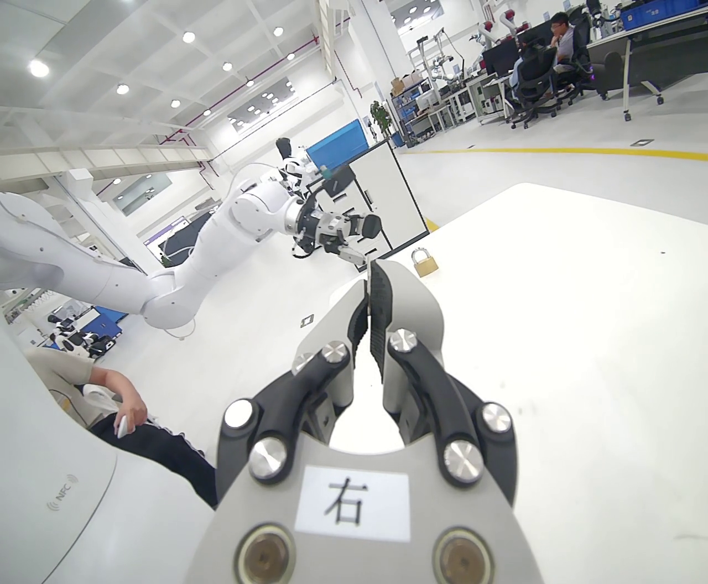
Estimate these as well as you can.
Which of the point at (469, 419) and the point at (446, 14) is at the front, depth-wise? the point at (469, 419)
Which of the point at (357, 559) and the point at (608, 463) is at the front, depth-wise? the point at (357, 559)
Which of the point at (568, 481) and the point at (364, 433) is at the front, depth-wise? the point at (568, 481)
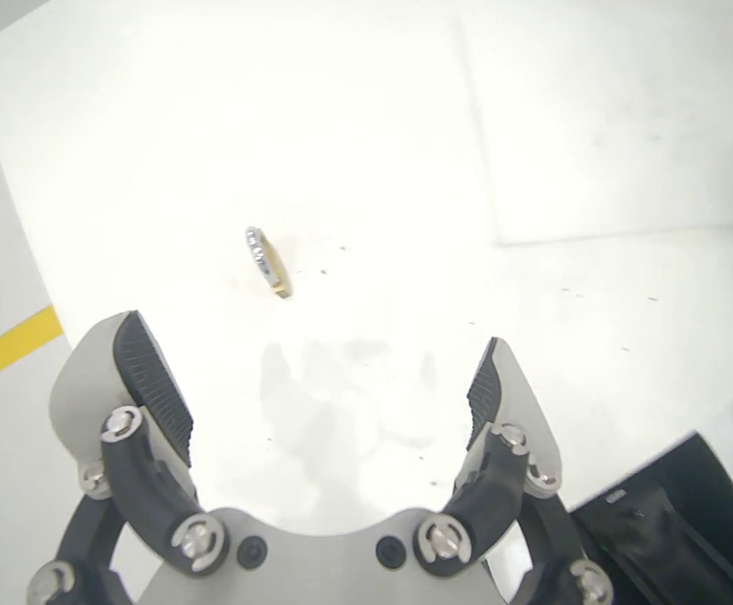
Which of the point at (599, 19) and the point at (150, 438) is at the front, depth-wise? the point at (150, 438)
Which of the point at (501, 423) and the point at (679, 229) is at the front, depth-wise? the point at (501, 423)
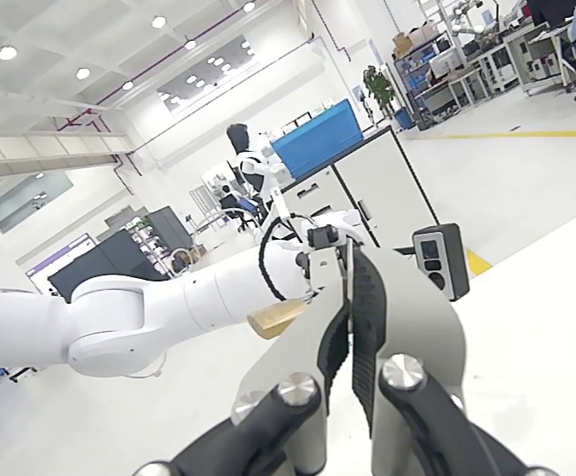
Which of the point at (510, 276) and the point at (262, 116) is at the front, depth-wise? the point at (510, 276)
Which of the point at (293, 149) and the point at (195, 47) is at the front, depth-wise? the point at (293, 149)
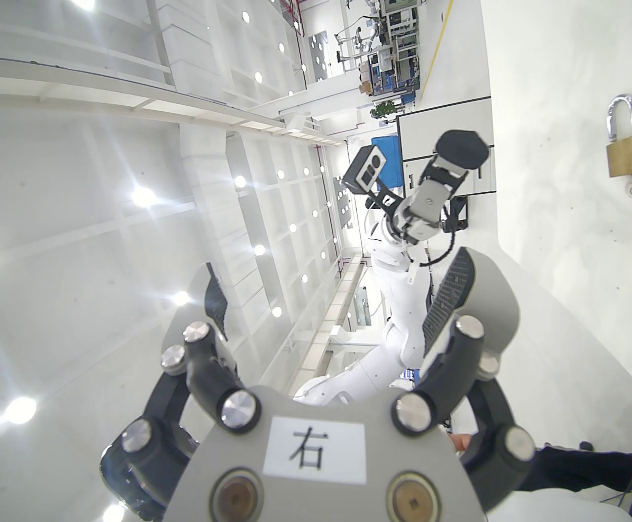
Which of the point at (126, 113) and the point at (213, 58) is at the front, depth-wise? the point at (126, 113)
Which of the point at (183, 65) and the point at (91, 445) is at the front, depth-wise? the point at (91, 445)
